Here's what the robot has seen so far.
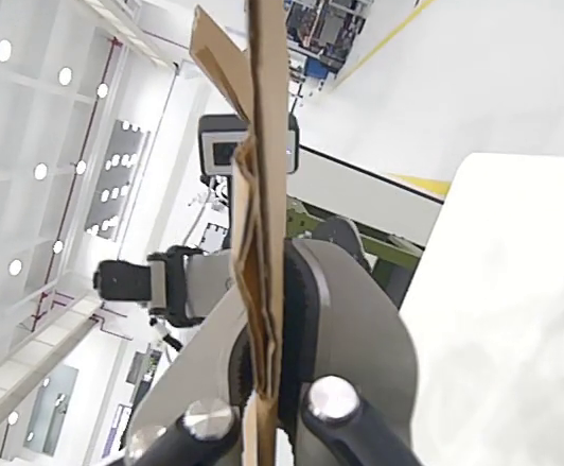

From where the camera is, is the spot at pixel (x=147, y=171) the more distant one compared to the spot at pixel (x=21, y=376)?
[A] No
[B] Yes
B
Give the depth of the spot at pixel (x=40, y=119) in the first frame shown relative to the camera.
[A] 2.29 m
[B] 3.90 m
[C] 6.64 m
C
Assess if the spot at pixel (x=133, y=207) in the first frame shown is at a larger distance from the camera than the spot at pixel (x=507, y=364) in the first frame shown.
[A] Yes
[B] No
A
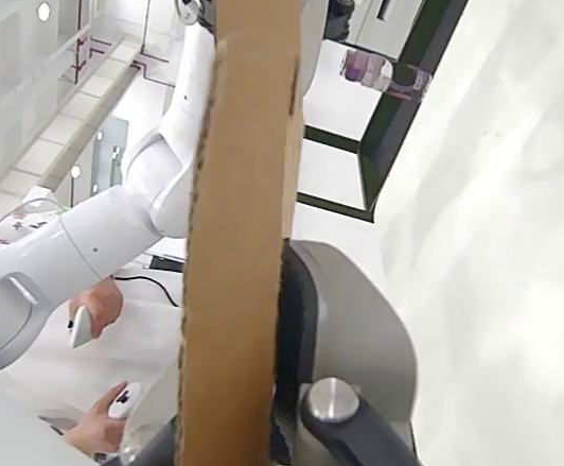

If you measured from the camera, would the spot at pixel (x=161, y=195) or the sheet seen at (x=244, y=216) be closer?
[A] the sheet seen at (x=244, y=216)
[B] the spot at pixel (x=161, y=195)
A
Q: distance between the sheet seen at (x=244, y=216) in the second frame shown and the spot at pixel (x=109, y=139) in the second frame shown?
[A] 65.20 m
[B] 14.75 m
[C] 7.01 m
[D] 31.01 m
C
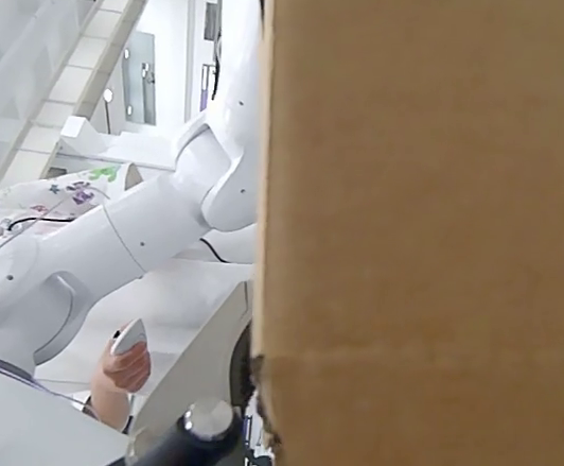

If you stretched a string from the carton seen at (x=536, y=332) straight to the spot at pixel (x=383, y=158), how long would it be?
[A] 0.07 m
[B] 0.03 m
B
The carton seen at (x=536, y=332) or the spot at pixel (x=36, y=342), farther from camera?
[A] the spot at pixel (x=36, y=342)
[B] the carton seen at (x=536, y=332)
A
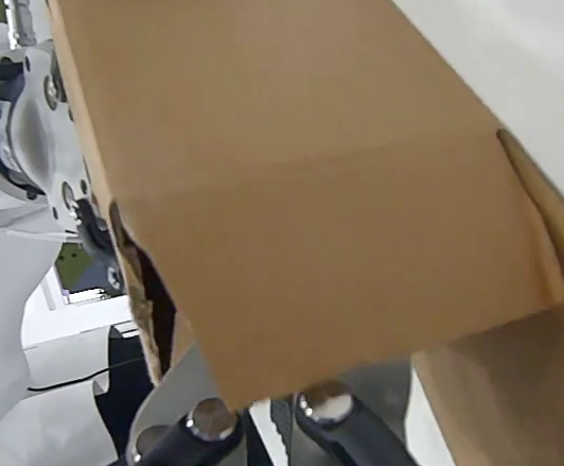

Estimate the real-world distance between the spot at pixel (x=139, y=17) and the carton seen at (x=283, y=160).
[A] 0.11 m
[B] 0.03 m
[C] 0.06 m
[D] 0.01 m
C
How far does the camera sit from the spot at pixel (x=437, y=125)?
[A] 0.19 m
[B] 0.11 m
B
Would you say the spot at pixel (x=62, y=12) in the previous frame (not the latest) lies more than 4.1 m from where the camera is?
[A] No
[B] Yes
B
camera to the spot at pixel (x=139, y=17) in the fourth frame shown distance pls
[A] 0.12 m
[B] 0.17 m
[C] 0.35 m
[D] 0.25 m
A
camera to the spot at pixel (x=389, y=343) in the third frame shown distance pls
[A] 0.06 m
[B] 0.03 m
A
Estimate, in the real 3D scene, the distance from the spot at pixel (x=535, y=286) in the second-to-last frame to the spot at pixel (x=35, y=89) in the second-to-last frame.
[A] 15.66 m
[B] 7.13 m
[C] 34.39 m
B
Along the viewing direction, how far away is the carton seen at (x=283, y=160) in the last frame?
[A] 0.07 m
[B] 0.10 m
B
